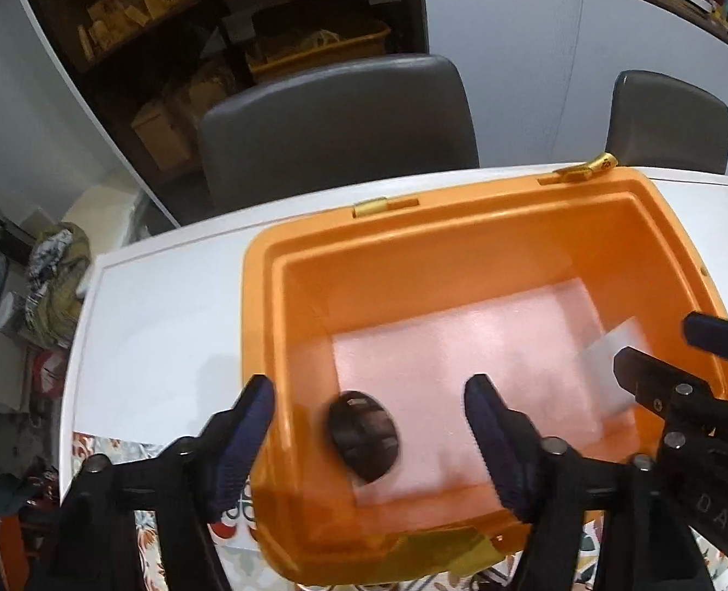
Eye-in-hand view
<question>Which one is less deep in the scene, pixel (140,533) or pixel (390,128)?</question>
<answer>pixel (140,533)</answer>
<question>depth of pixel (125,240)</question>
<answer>85.6 cm</answer>
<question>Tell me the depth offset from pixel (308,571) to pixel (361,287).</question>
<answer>13.1 cm</answer>
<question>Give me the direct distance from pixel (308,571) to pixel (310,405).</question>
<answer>10.4 cm</answer>
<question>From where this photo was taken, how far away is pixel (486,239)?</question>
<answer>21.0 cm</answer>
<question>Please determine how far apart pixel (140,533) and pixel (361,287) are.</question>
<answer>36.8 cm</answer>
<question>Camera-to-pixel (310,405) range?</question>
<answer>19.7 cm</answer>
